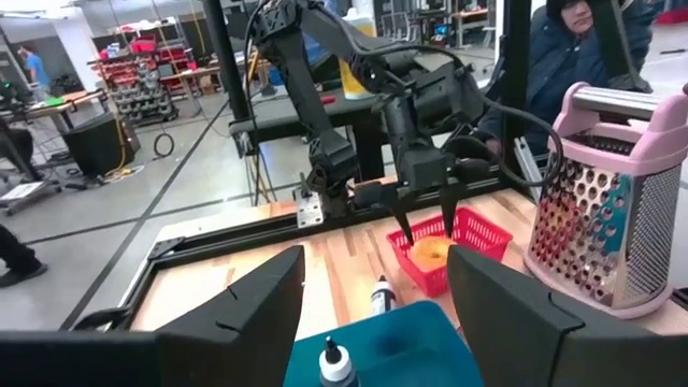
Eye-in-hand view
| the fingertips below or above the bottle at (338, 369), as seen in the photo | Above. |
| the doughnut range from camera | 52.6 cm. |
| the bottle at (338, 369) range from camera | 30.8 cm. |
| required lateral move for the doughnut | Right. |
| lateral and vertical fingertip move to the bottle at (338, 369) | Left: 1.9 cm, down: 19.3 cm. |
